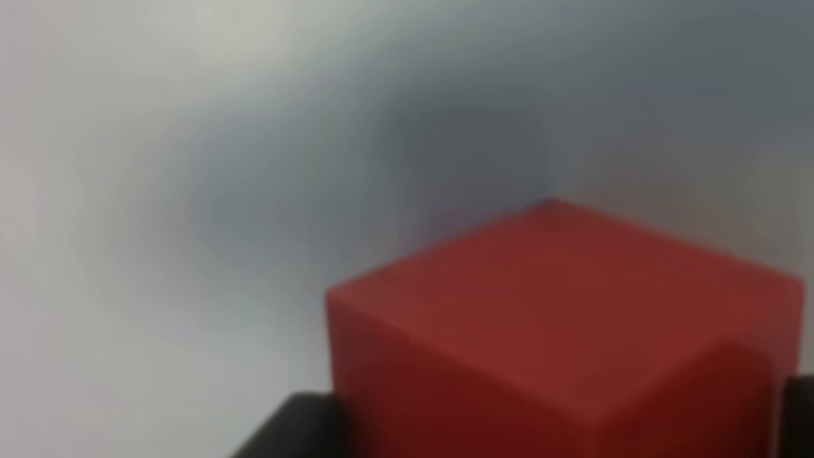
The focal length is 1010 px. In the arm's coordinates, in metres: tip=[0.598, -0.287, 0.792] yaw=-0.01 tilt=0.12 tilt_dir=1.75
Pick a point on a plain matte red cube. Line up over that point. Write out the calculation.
Plain matte red cube: at (561, 377)
Going straight down, the gripper lands at: (533, 303)
Error right in the picture ≈ 0.002 m
Error up in the picture ≈ 0.014 m (measured in the arm's xy plane; from this camera angle, the point appears below the landing spot)
Picture right, in the arm's axes = (cos(yaw), sin(yaw)) = (cos(-0.01), sin(-0.01)) = (1.000, -0.010)
Picture up, in the arm's axes = (-sin(yaw), cos(yaw)) = (0.010, 1.000)
Move = error right * picture right + error up * picture up = 0.002 * (1.000, -0.010) + 0.014 * (0.010, 1.000) = (0.002, 0.014) m
New position = tip + move = (0.598, -0.287) + (0.002, 0.014) = (0.600, -0.273) m
Distance to move = sqrt(0.002^2 + 0.014^2) = 0.014 m
Lined up already (within 0.02 m)? 0.014 < 0.02, so yes
